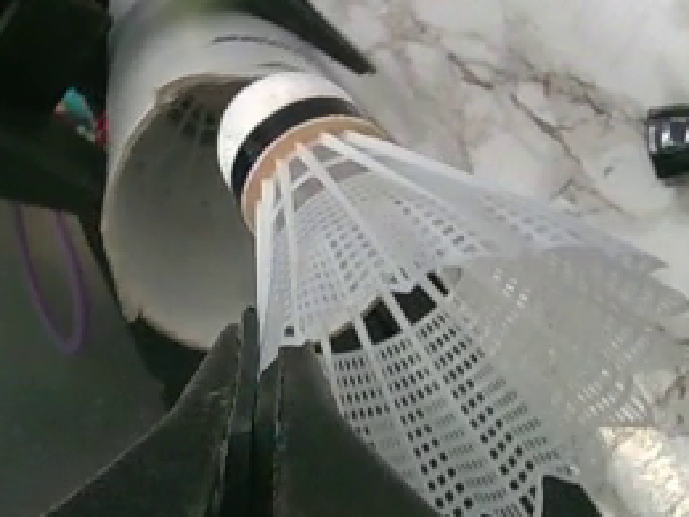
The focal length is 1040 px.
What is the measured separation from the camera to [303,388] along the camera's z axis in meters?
0.112

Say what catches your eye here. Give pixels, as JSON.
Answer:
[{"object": "white plastic shuttlecock", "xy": [451, 314]}]

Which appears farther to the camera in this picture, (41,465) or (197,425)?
(41,465)

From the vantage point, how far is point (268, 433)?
0.331 ft

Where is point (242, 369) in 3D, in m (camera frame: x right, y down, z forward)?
(-0.012, 0.013, 0.119)

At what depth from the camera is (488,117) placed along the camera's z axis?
1.538 ft

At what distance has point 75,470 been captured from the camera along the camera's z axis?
56.5cm

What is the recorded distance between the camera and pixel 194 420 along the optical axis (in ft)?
0.337

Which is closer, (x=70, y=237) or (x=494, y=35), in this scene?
(x=494, y=35)

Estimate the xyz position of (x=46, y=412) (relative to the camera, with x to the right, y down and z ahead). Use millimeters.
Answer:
(-169, 86, 588)

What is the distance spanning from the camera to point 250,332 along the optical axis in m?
0.135

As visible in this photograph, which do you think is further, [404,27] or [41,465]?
[41,465]

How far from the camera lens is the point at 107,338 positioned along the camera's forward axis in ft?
1.876

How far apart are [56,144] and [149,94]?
7.8cm

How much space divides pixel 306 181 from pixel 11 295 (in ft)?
1.679

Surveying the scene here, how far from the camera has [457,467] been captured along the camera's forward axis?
0.153 m

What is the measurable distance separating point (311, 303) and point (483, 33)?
14.19 inches

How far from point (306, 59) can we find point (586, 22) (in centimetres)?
23.6
